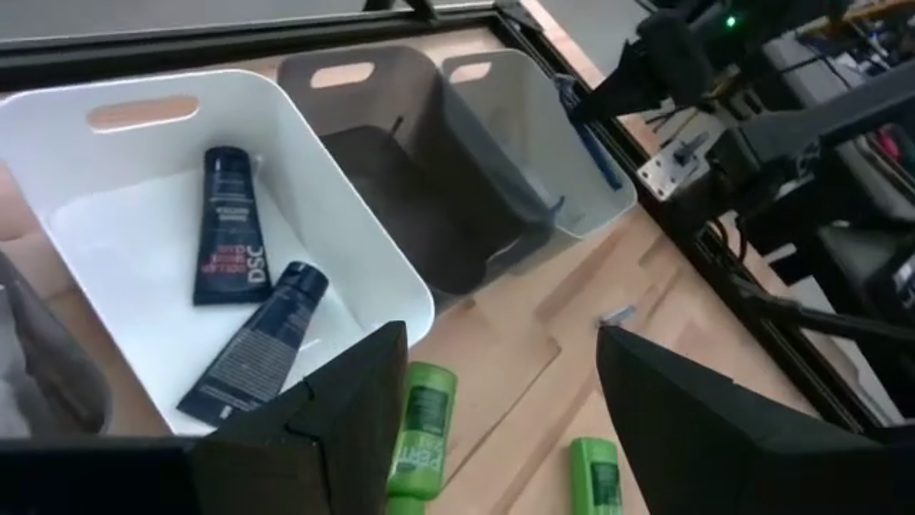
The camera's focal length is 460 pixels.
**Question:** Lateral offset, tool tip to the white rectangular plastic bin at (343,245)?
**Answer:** 0.087 m left

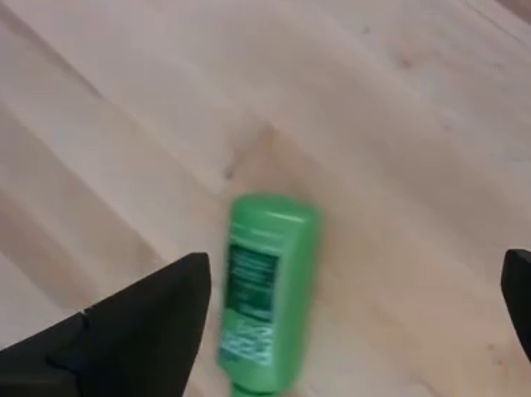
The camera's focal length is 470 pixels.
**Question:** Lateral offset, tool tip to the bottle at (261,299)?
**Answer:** 0.035 m left

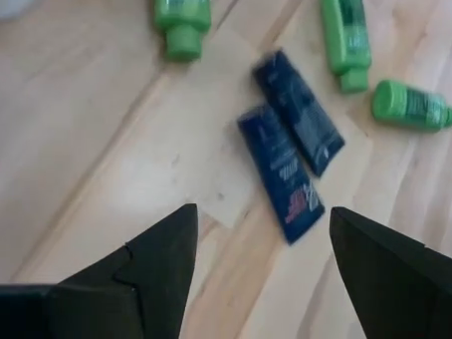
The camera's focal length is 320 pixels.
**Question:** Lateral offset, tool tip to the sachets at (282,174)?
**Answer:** 0.023 m right

